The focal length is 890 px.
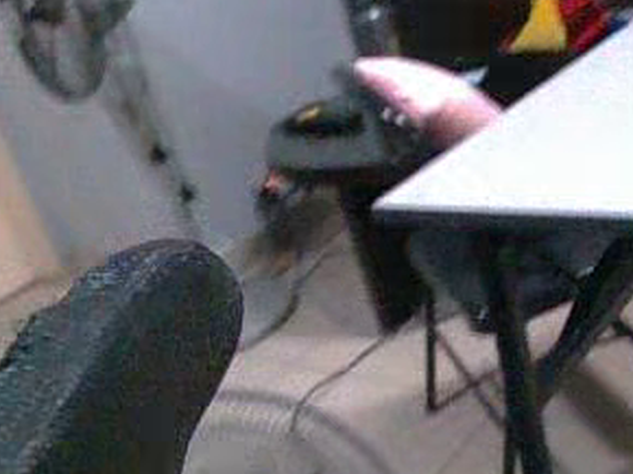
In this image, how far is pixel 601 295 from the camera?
0.819m

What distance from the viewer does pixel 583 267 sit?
3.305ft

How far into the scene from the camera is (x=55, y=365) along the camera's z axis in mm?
74

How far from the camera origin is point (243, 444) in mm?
910

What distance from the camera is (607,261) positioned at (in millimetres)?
824

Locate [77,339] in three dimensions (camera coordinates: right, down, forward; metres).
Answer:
(-0.019, 0.009, 0.077)

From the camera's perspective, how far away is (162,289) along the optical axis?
0.283 ft

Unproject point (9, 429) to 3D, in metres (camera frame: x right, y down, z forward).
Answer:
(-0.022, 0.014, 0.069)

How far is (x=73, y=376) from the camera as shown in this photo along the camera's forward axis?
0.072 metres

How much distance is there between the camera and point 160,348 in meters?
0.084

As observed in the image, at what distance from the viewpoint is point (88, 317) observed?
0.080 metres
